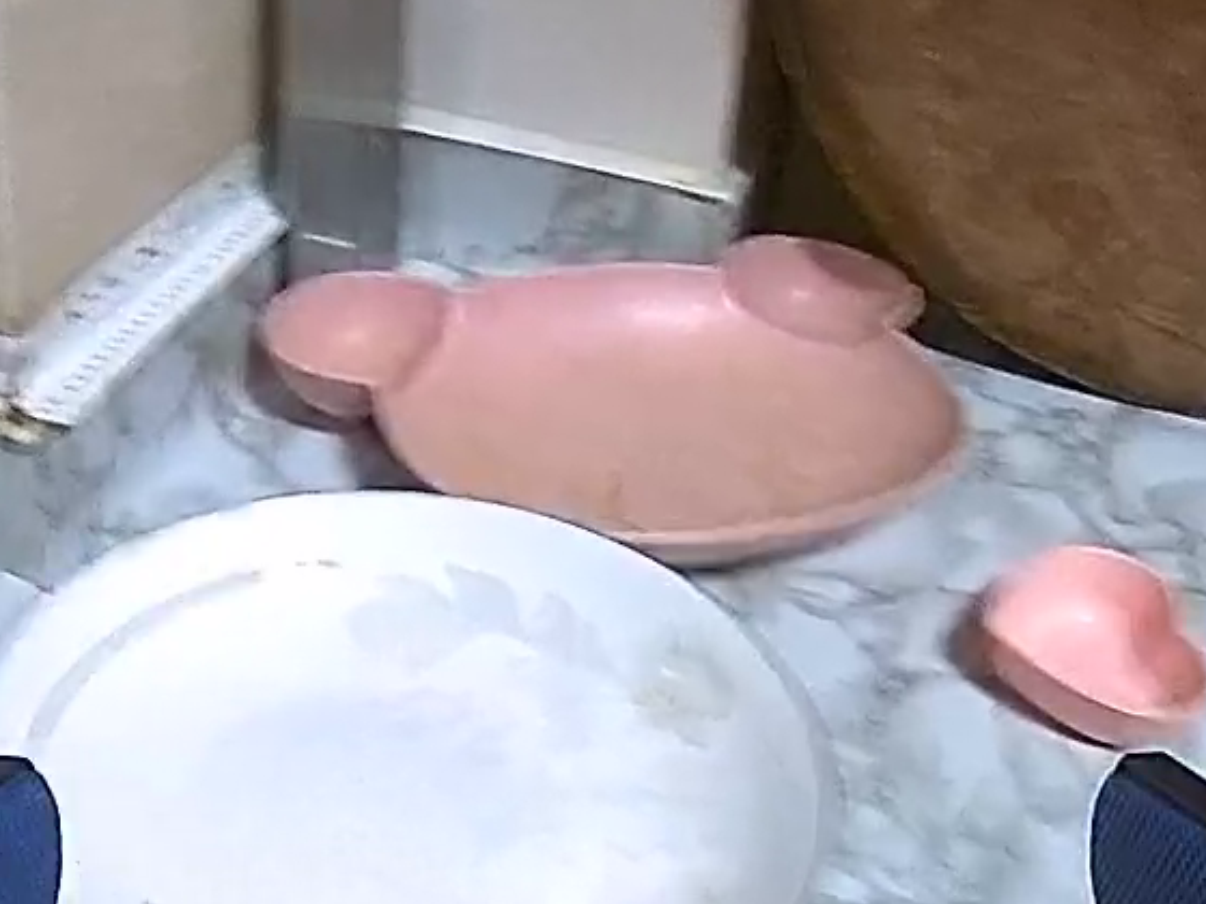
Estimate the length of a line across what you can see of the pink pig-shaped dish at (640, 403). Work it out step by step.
True size: about 19.4 cm
Opposite edges: (376, 432), (945, 385)
Apparent size = sqrt((945 - 376)^2 + (432 - 385)^2) = 571 px
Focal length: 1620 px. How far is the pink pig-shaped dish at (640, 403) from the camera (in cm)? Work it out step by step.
Distance from the camera = focal length * true size / apparent size = 1620 * 19.4 / 571 = 55.0 cm
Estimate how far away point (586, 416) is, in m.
0.54
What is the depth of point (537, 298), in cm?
56.8
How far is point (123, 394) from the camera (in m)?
0.46
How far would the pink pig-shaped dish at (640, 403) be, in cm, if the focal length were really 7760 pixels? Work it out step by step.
Distance from the camera = focal length * true size / apparent size = 7760 * 19.4 / 571 = 263.6 cm
